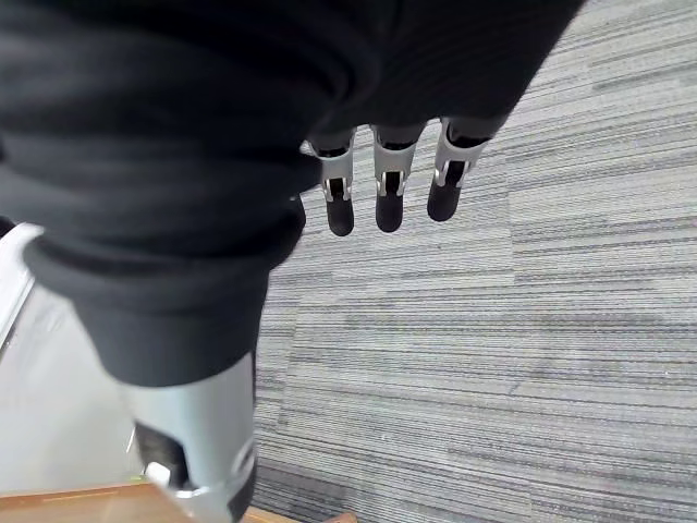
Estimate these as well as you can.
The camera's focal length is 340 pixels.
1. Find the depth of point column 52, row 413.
0.729 m.
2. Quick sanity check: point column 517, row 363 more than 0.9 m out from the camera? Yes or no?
No.
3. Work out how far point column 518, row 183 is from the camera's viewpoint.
0.645 m.
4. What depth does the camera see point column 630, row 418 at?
0.489 m.
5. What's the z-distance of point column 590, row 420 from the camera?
0.507 m.
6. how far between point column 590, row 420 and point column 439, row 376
0.220 m.
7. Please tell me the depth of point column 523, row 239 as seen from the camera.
0.615 m.
